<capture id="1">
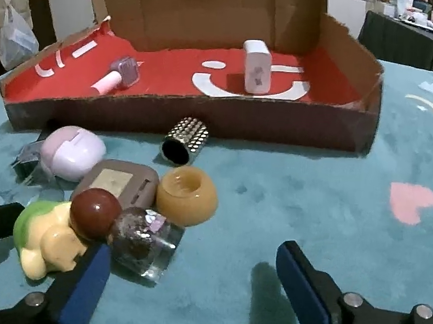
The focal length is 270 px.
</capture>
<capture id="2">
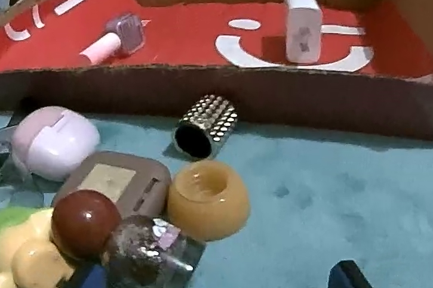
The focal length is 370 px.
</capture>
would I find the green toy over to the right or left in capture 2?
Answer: left
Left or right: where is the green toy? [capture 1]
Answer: left
